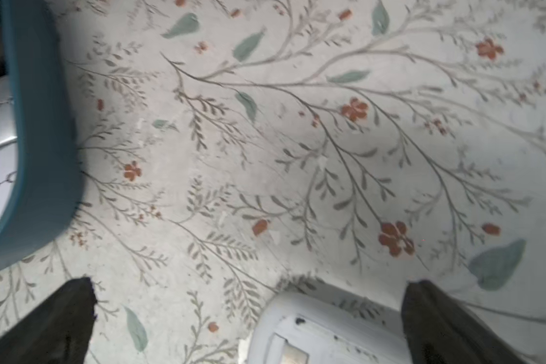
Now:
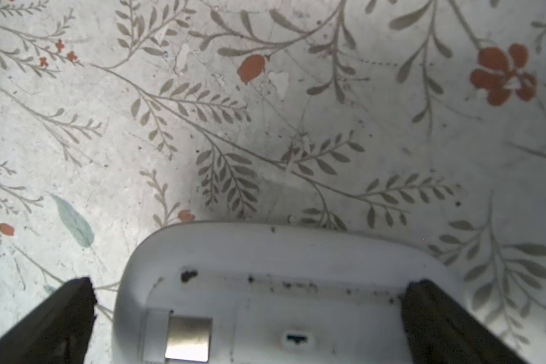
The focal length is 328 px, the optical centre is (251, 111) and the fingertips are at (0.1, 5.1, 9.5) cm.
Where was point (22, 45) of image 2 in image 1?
[131, 206]
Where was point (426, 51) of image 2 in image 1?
[353, 223]
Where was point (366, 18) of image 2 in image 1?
[321, 203]
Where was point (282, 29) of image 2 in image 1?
[277, 206]
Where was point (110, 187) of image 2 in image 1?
[165, 302]
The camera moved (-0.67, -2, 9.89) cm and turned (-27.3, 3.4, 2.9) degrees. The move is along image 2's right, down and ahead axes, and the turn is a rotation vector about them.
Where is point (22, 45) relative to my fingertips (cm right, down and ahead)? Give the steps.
Match in image 1: (131, 206)
Lens distortion: small
Without the rotation = (131, 206) rotated by (27.3, -3.4, -2.9) degrees = (113, 53)
Disparity in x = 113 − 22 = 91 px
Pixels from centre = 113 − 251 = -138 px
Depth = (focal length × move right − pixels from centre × move ahead) / disparity = (328 × (-0.67) − (-138) × 9.89) / 91 = (-219.76 − (-1364.82)) / 91 = 1145.06 / 91 = 12.6 cm
Right of the camera ≈ -8.8 cm
Down from the camera ≈ -2.3 cm
Offset = (right, down, depth) − fingertips = (-8.8, -2.3, 12.6) − (0.1, 5.1, 9.5) = (-8.9, -7.4, 3.1) cm
Between the fingers? no
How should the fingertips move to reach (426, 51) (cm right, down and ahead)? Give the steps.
Match in image 1: (353, 223)
Lens distortion: small
Without the rotation = (353, 223) rotated by (27.3, -3.4, -2.9) degrees = (329, 57)
Disparity in x = 329 − 426 = -97 px
Pixels from centre = 329 − 251 = 78 px
Depth = (focal length × move right − pixels from centre × move ahead) / disparity = (328 × (-0.67) − 78 × 9.89) / (-97) = (-219.76 − 771.42) / (-97) = -991.18 / (-97) = 10.2 cm
Right of the camera ≈ 5.5 cm
Down from the camera ≈ -1.7 cm
Offset = (right, down, depth) − fingertips = (5.5, -1.7, 10.2) − (0.1, 5.1, 9.5) = (5.4, -6.8, 0.7) cm
Between the fingers? no
